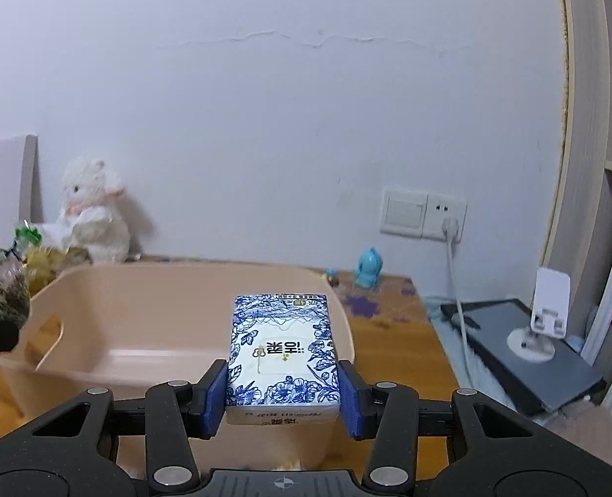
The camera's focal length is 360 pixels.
Point to the bin. (Use 'NOT_FOUND' if it's out of view.)
=> column 148, row 328
I want to know how far the blue-and-white floral tissue pack located at column 283, row 353 is from the surface at column 214, row 338. (Use 'NOT_FOUND' if it's out of view.)
=> I'd say 31.5 centimeters.
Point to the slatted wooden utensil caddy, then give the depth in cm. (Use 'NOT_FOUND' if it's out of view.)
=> NOT_FOUND
Between the surface at column 498, row 303 and the phone stand located at column 541, row 321, what's the distance? (Use 'NOT_FOUND' if it's out of view.)
=> Roughly 20.7 centimeters.
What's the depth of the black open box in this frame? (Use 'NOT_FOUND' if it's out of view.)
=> NOT_FOUND
